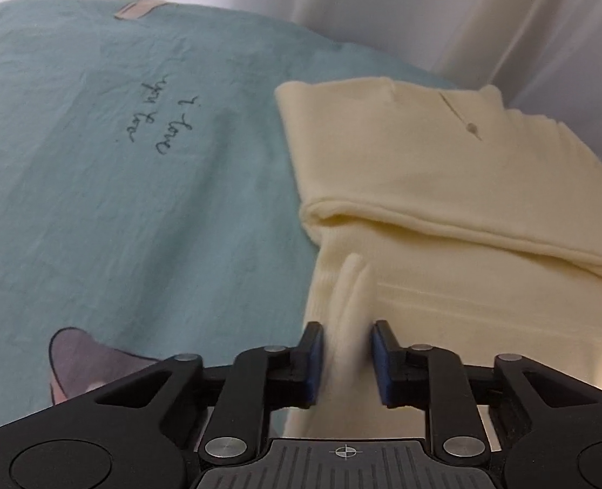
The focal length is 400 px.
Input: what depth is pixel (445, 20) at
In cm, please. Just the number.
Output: 37.2
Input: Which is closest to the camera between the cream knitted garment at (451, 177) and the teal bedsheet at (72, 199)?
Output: teal bedsheet
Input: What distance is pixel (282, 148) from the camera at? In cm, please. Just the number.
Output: 26.5
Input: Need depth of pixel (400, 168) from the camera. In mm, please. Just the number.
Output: 244
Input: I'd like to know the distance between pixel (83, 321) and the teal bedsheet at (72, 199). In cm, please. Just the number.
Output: 7.8
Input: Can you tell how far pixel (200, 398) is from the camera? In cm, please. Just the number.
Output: 8.9
